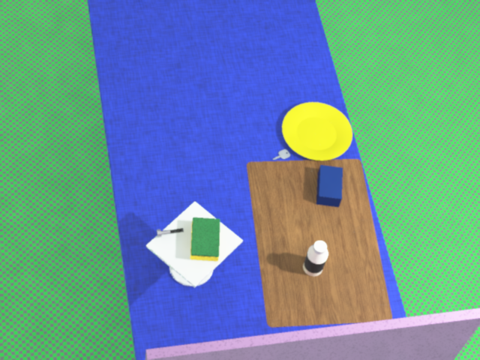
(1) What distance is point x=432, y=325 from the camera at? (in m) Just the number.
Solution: 2.01
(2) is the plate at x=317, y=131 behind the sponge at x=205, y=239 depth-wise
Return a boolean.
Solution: true
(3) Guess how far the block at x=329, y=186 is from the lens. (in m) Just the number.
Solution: 2.57
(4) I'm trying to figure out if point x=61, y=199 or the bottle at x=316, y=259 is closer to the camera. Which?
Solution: bottle at x=316, y=259
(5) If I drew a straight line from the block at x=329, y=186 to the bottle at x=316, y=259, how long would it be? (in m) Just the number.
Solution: 0.24
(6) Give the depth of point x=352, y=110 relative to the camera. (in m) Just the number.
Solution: 3.85
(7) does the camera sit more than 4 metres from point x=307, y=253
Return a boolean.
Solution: false
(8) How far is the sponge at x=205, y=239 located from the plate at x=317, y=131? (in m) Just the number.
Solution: 0.54
